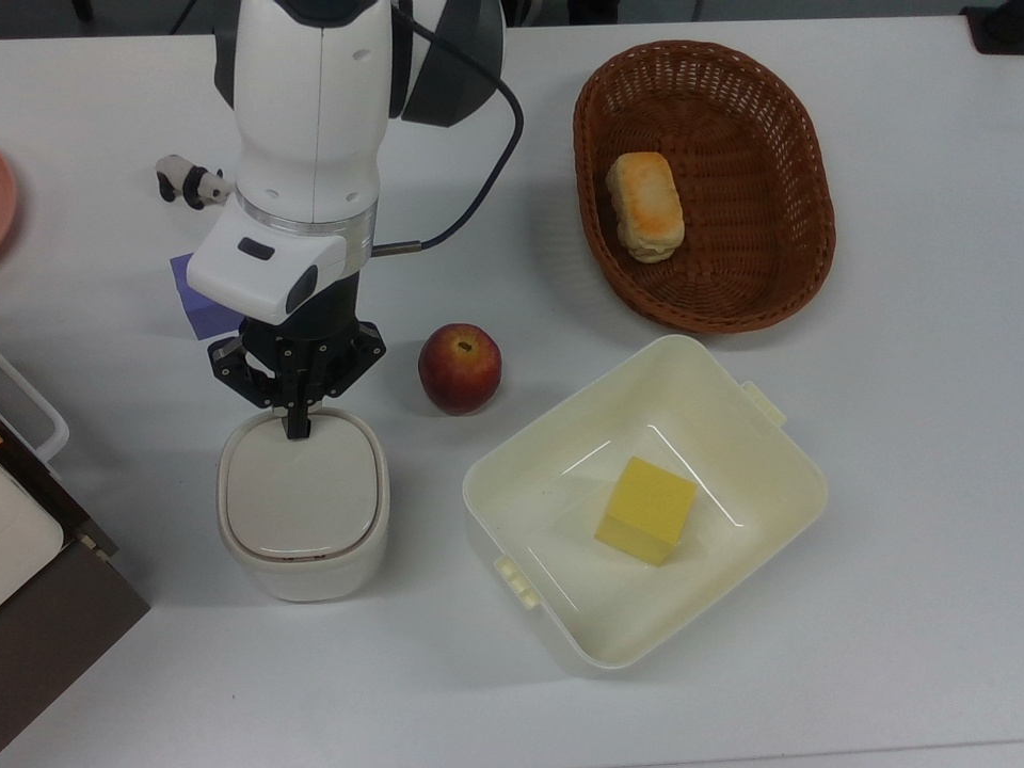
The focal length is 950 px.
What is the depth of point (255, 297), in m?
0.537
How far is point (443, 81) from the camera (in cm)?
58.5
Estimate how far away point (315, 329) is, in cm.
61.9
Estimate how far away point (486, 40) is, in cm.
58.0
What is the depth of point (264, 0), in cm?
47.5
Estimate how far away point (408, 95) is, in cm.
59.3
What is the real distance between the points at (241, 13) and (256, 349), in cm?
23.3
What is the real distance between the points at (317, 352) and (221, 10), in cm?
22.8
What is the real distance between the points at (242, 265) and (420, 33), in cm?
17.6
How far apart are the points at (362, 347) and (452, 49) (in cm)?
22.1
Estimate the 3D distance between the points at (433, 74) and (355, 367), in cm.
21.9
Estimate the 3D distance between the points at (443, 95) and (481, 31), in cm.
4.4
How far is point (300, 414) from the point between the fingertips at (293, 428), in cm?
2.8
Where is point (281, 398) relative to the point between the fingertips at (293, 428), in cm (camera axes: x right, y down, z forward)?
-0.3, -2.4, -4.7
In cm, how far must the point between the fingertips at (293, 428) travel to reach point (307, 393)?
5.4
